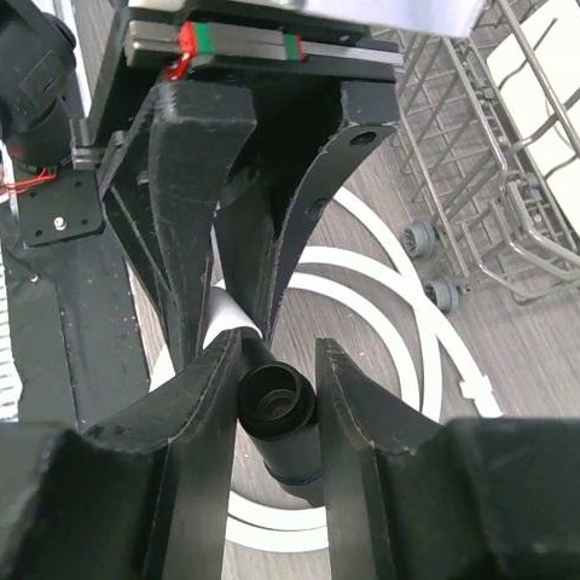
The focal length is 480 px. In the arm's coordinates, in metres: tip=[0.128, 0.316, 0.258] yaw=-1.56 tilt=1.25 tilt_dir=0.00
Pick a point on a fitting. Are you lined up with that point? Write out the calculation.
Fitting: pixel (284, 417)
Where the gripper would land if lowered vertically: (276, 350)
Offset right in the picture ~ 0.003 m
Offset up in the picture ~ -0.023 m
Picture right, in the arm's axes = (cos(yaw), sin(yaw)) = (cos(-1.56), sin(-1.56)) = (0.011, -1.000)
Picture up, in the arm's axes = (-sin(yaw), cos(yaw)) = (1.000, 0.011)
Move = offset right * picture right + offset up * picture up = 0.003 * (0.011, -1.000) + (-0.023) * (1.000, 0.011) = (-0.023, -0.003) m
Target = tip + move = (0.128, 0.316) + (-0.023, -0.003) = (0.105, 0.313) m
Length of the move = sqrt((-0.023)**2 + (-0.003)**2) = 0.023 m
Lined up (within 0.02 m)? 0.023 >= 0.02, so no
